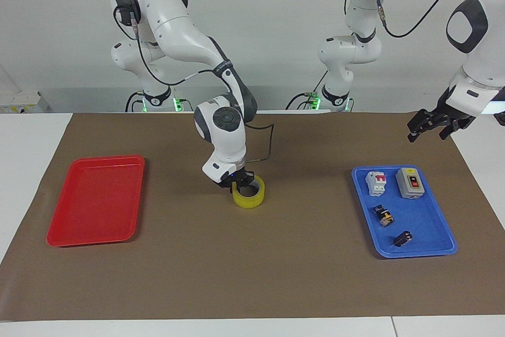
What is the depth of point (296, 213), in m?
0.967
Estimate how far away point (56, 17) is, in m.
1.491
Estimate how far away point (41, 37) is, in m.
1.566
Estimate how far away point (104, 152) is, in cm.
110.2
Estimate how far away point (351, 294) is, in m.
0.822
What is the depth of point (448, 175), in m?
1.073
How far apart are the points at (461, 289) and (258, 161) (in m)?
0.743
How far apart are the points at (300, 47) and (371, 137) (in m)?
0.805
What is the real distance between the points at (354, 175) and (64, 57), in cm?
171.9
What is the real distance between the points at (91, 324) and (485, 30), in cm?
111.1
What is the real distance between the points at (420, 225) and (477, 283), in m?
0.213
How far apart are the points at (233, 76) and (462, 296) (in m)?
0.906
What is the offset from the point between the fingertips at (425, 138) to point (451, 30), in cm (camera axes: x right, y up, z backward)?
-5.0, 20.5, 16.7
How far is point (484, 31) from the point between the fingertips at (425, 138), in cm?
28.9
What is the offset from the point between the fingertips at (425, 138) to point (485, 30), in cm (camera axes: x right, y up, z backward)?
-3.3, 17.5, 23.0
